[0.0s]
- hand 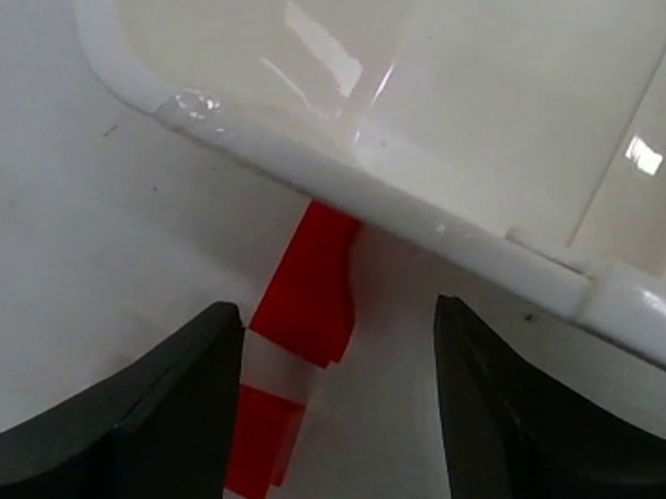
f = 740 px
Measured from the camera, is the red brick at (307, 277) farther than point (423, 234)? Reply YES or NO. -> YES
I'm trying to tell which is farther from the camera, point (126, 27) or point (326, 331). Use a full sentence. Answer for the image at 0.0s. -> Seen from the camera, of point (126, 27) and point (326, 331) the further one is point (326, 331).
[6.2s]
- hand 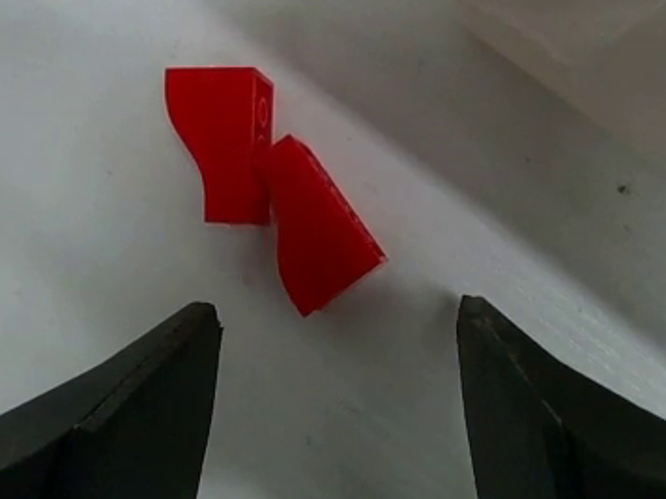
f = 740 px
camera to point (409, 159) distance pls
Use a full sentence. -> In this image, the depth of point (409, 159) is roughly 0.157 m.
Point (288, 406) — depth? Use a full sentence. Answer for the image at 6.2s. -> Point (288, 406) lies at roughly 0.162 m from the camera.
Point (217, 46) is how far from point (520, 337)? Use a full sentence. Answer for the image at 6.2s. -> Measured in 3D, the distance from point (520, 337) to point (217, 46) is 0.093 m.
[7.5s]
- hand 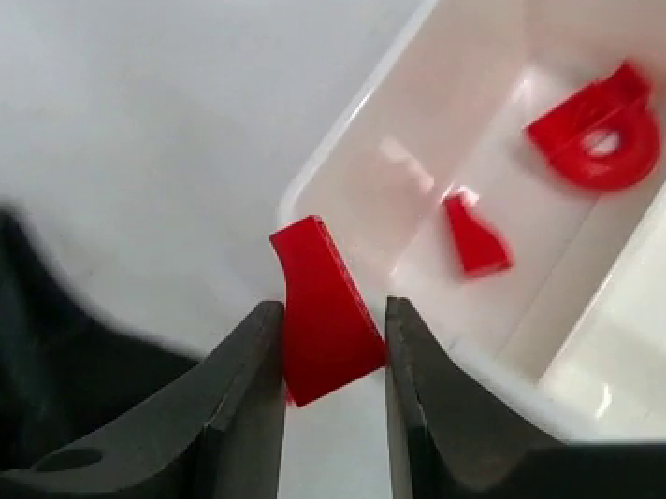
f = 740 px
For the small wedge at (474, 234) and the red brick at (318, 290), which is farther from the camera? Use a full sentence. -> Seen from the camera, of the small wedge at (474, 234) and the red brick at (318, 290) the further one is the small wedge.
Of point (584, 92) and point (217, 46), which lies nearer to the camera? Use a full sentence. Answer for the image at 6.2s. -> Of point (584, 92) and point (217, 46), the one in front from the camera's view is point (584, 92).
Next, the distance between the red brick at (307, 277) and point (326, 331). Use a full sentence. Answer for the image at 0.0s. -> Taking depth into account, the red brick at (307, 277) and point (326, 331) are 0.012 m apart.
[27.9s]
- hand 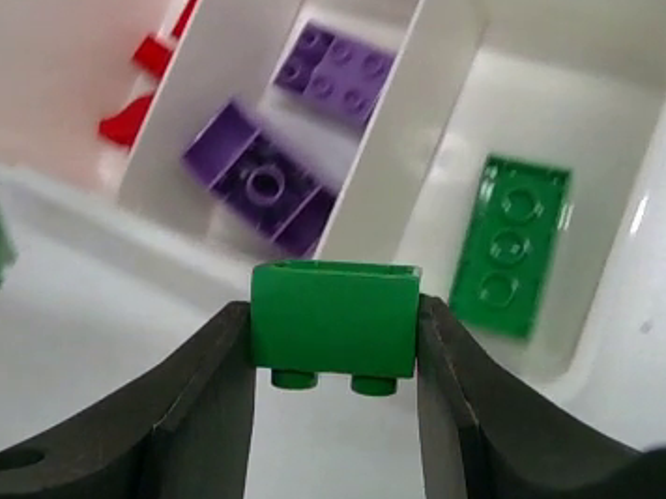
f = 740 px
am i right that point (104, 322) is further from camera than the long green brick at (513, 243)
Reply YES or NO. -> YES
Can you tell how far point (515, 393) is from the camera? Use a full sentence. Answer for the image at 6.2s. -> The estimated depth of point (515, 393) from the camera is 0.094 m.
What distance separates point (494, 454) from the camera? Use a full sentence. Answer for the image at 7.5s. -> Relative to the camera, point (494, 454) sits at a depth of 0.073 m.
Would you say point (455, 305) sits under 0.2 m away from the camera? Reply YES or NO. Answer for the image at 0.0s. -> YES
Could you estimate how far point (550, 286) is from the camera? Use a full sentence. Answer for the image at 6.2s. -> The image puts point (550, 286) at a depth of 0.152 m.
